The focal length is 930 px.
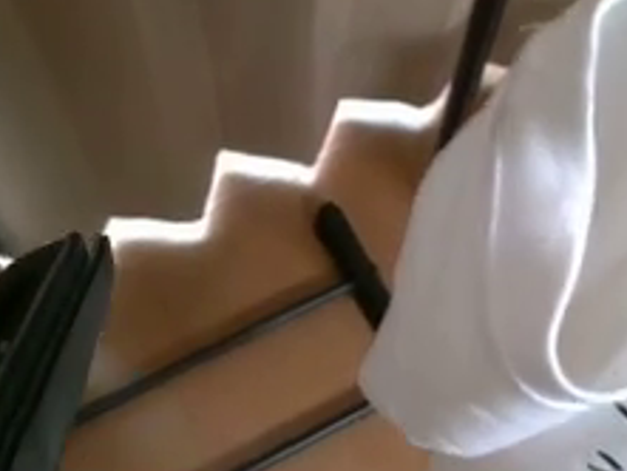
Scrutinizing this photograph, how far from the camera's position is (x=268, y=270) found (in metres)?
1.254

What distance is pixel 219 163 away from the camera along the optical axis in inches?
48.46

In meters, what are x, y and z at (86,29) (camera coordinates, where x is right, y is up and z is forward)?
(-0.206, 0.189, 0.874)

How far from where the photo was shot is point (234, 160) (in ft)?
4.062

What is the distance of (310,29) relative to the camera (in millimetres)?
1013

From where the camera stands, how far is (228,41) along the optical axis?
0.971m

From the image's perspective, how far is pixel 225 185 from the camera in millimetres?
1312

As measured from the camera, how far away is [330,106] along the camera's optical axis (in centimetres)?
117.3

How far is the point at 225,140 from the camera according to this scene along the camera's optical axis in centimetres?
113.8

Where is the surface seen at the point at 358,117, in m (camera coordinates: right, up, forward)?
(0.067, 0.168, 1.322)

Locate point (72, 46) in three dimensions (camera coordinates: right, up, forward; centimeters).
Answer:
(-22.3, 17.6, 89.1)

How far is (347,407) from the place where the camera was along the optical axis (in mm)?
1171
